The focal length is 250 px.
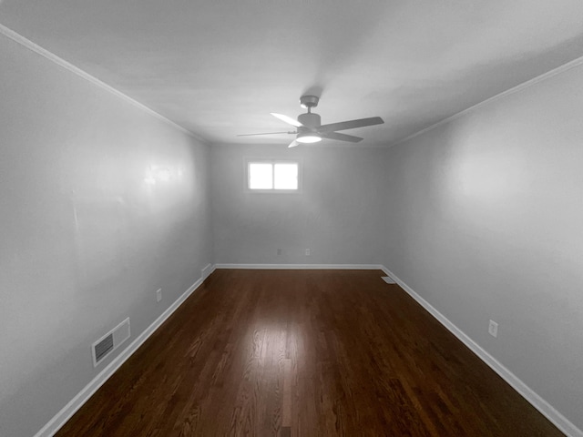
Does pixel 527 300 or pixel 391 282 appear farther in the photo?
pixel 391 282

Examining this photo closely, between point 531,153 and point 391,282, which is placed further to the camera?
point 391,282

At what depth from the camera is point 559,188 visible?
172 centimetres

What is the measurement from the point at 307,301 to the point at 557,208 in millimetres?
2716

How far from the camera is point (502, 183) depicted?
85.7 inches

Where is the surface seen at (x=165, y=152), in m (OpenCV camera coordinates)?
(-1.52, -0.79, 3.05)

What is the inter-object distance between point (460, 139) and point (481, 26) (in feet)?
5.45

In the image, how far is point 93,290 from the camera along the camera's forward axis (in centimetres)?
195

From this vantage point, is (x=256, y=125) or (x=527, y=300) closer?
(x=527, y=300)

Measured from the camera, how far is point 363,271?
4855 mm

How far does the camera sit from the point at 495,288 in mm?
2250

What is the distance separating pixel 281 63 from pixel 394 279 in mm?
3937

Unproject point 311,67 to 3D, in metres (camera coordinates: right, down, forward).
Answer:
(0.13, -1.01, 1.71)

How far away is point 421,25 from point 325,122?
1853 mm

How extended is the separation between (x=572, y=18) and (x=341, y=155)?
11.9ft

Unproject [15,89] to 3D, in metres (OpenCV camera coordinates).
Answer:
(-1.51, -0.71, 1.39)

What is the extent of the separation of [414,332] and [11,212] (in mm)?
3448

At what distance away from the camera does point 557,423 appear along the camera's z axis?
66.2 inches

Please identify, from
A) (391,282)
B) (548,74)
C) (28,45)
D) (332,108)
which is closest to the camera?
(28,45)

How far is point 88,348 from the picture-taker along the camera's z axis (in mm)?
1920

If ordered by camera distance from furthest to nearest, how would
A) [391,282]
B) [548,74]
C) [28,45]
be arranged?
[391,282], [548,74], [28,45]

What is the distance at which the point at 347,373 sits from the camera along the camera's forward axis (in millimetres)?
2156

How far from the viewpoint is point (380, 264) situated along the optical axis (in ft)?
16.5
